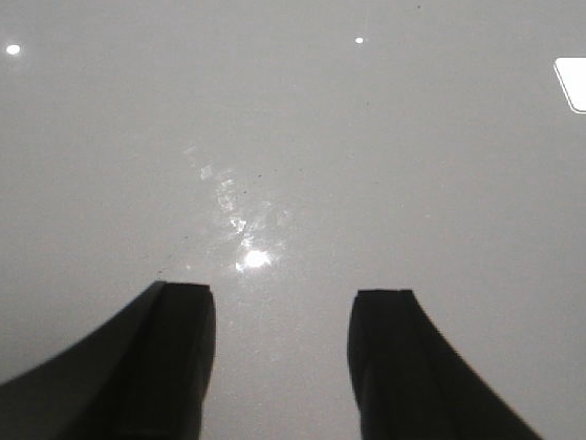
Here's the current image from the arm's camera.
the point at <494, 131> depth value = 0.399 m.
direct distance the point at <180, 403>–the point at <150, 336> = 0.018 m.
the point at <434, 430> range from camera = 0.076 m.
